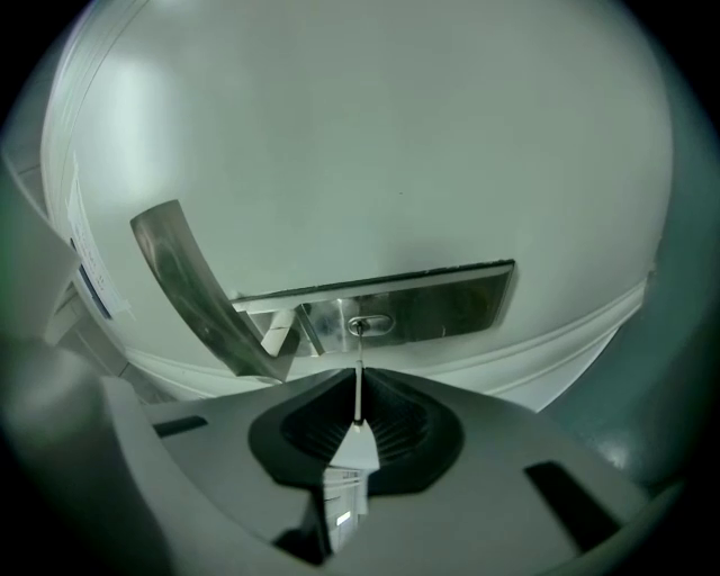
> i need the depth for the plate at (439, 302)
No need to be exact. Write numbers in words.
Twelve centimetres.
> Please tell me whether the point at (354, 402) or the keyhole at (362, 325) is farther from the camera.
The keyhole at (362, 325).
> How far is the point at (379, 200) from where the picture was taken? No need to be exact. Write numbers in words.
Nine centimetres.
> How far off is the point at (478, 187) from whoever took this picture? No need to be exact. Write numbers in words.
Eight centimetres.
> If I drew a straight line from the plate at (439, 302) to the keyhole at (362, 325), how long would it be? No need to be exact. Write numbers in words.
Six centimetres.
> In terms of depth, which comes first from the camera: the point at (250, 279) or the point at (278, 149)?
The point at (278, 149).
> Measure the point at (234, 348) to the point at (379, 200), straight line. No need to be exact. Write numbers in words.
Twelve centimetres.
